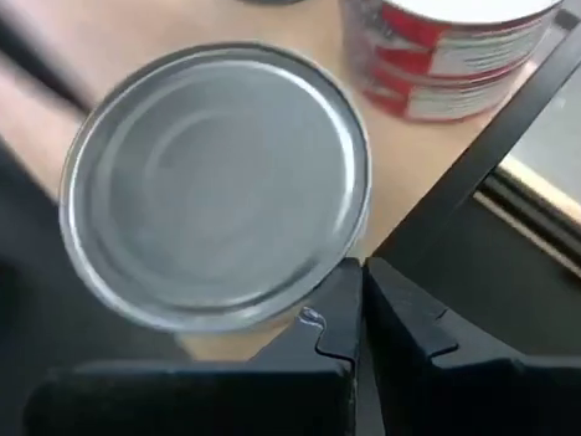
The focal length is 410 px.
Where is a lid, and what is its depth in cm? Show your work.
Location: (217, 177)
Endpoints: (62, 187), (369, 187)
Apparent size = 369 - 62 = 307 px
True size ≈ 8.3 cm
Distance from the camera = focal length · true size / apparent size = 410 · 8.3 / 307 = 11.1 cm
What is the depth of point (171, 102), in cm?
11.7
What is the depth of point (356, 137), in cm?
11.3
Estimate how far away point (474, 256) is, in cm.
30.7
